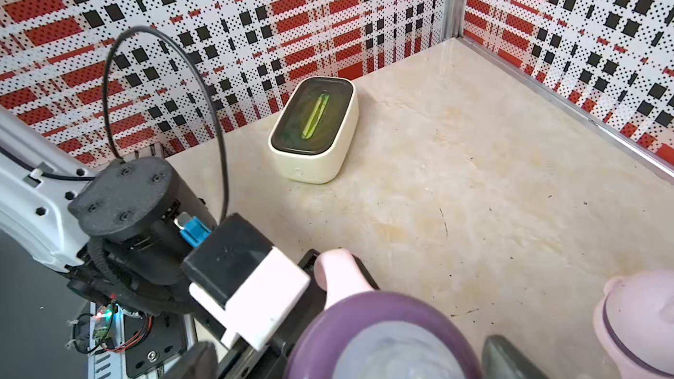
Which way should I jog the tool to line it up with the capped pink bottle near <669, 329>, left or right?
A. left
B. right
B
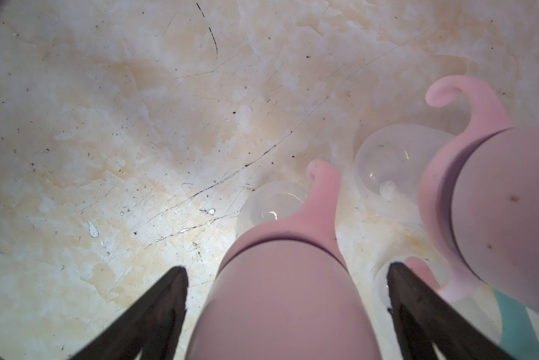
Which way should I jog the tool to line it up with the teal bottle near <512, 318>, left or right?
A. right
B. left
A
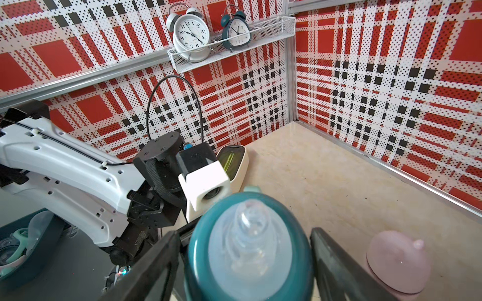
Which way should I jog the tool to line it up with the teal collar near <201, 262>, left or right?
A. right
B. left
B
